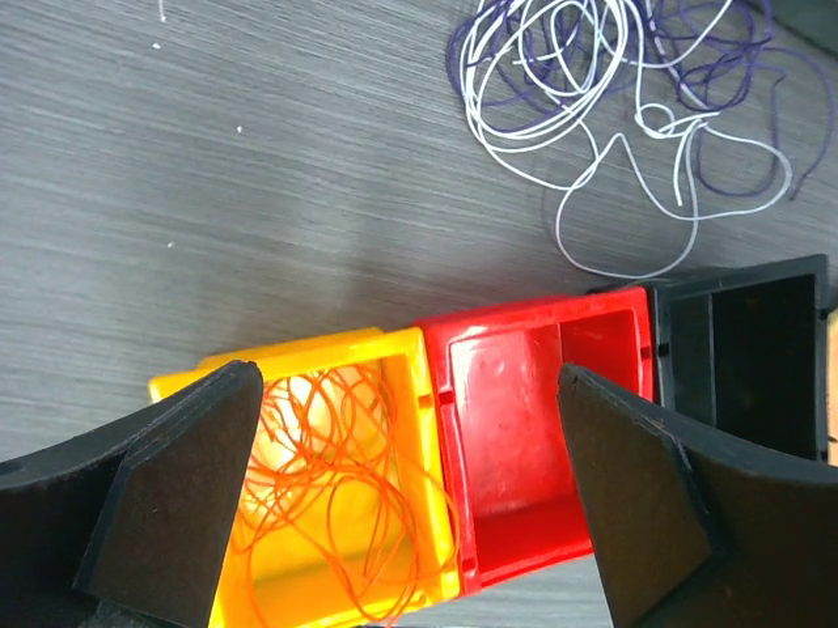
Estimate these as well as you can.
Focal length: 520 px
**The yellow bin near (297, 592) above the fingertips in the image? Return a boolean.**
False.

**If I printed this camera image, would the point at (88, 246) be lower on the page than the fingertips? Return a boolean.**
False.

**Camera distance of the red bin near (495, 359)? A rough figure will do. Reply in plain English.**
Estimated at 33 cm.

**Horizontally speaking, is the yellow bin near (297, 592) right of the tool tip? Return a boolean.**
False

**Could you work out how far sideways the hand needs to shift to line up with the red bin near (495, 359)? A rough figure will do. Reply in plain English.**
Estimate: 5 cm right.

